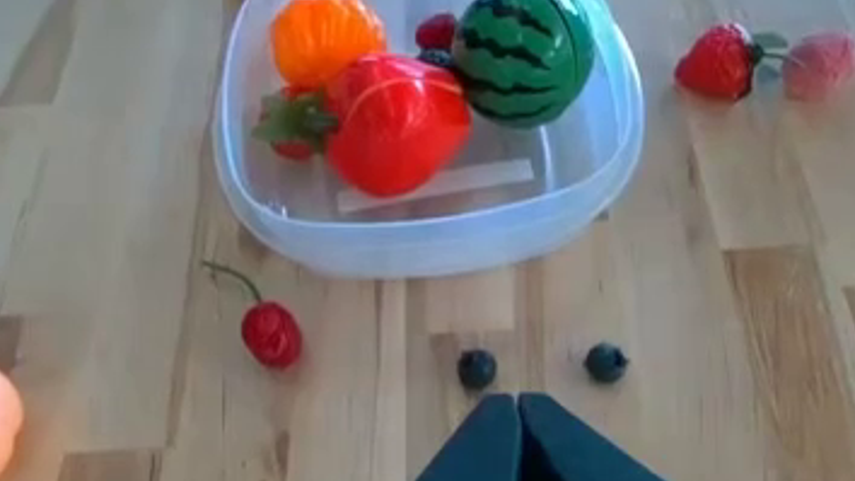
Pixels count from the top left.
If the berry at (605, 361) were pushed to the left in the image, would it end up nearer the photo's centre?
yes

Suppose someone nudged the berry closer to the gripper. In the camera's view, would it shift left or right?
left

